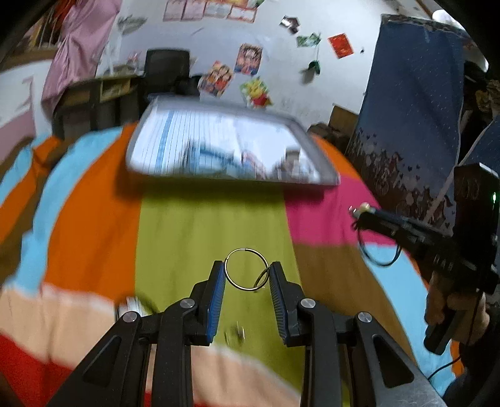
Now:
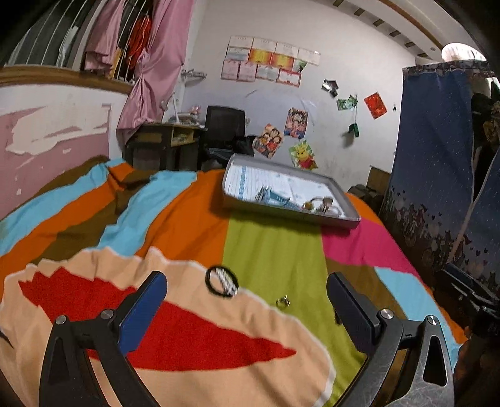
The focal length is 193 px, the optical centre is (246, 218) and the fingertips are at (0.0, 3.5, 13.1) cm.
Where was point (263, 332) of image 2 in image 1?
[209, 394]
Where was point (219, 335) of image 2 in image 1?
out of view
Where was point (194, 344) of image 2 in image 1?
out of view
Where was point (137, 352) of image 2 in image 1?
out of view
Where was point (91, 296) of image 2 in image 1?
out of view
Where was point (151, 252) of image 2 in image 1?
[44, 292]
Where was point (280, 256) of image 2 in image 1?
[223, 254]
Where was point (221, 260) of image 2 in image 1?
[133, 282]
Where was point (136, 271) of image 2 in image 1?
[41, 321]
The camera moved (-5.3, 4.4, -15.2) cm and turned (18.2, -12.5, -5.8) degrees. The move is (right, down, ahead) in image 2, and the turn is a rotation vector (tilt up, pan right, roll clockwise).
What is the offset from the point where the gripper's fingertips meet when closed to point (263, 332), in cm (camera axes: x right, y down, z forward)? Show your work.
Match in image 1: (209, 394)
Lens distortion: too large to triangulate
Depth ~ 22.8 cm
Right of the camera ~ 2.3 cm
Down from the camera ~ 15.5 cm
From the fingertips = (right, down, depth) - fingertips = (2.3, 15.5, 22.8) - (0.0, 3.5, 13.1) = (2.3, 12.0, 9.7) cm
Between the fingers? no
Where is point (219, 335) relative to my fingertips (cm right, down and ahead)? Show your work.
Match in image 1: out of view, so can't triangulate
Depth ~ 20.7 cm
Right of the camera ~ -3.4 cm
Down from the camera ~ 14.6 cm
From the fingertips = (right, down, depth) - fingertips = (-3.4, 14.6, 20.7) - (0.0, 3.5, 13.1) = (-3.4, 11.1, 7.6) cm
Between the fingers? no
